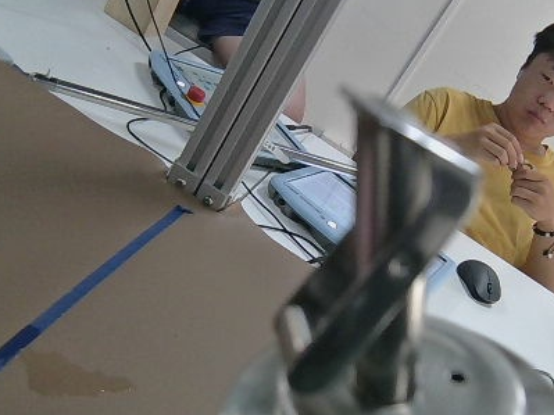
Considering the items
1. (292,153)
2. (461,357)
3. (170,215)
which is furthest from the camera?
(292,153)

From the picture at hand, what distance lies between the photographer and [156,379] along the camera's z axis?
17.27 inches

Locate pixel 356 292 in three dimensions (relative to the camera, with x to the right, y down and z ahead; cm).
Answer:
(1.7, 1.9, 14.1)

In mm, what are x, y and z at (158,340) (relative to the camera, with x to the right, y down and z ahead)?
(-86, 97, 470)

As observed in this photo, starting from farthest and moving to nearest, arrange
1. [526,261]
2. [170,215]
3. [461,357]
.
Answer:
[526,261] > [170,215] > [461,357]

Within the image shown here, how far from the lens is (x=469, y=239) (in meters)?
1.314

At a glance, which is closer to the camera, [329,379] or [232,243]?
[329,379]

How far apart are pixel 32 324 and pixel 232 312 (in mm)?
168

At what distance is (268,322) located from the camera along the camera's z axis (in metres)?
0.552

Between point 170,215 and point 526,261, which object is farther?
point 526,261

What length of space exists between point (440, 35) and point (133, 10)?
1411 millimetres

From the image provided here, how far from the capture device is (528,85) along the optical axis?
1458mm

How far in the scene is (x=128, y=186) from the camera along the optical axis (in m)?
0.616

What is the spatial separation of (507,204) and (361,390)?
1.377 m

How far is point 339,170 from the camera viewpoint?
1157mm

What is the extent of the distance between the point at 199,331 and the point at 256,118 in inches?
8.38

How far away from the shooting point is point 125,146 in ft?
2.215

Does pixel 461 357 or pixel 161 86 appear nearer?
pixel 461 357

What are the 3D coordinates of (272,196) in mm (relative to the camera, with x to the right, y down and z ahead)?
(-6, -17, 986)

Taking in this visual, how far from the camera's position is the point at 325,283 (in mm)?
154

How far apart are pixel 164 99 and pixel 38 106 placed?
0.448 meters

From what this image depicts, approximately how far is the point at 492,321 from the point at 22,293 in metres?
0.810

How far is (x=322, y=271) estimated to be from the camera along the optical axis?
0.156 metres
